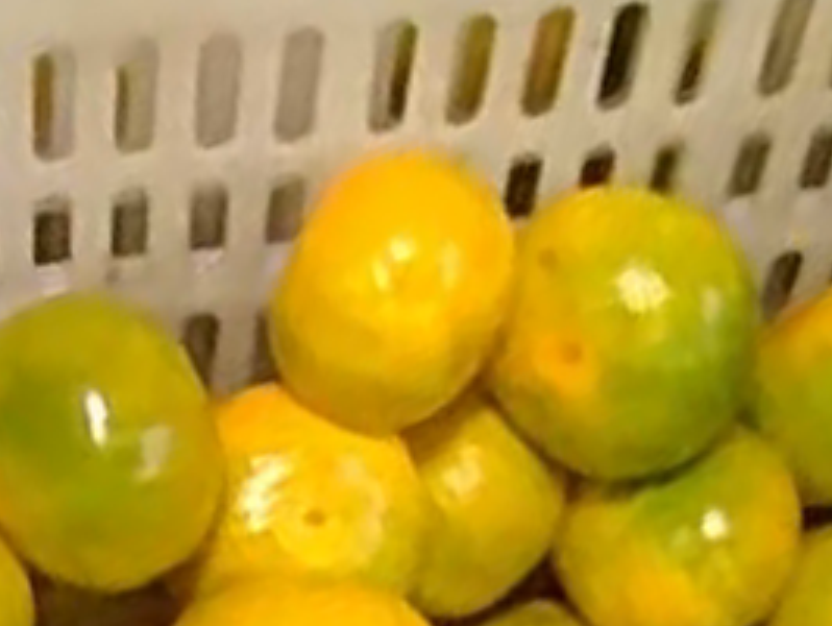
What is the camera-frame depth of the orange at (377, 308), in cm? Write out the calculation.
Edge pixels: (394, 149), (394, 434)
Physical size across the line of sight ≈ 6.7 cm
Size in pixels = 434 − 149 = 285 px
Focal length ≈ 2460 px
Distance from the camera = focal length × physical size ÷ size in pixels = 2460 × 6.7 ÷ 285 = 57.8 cm
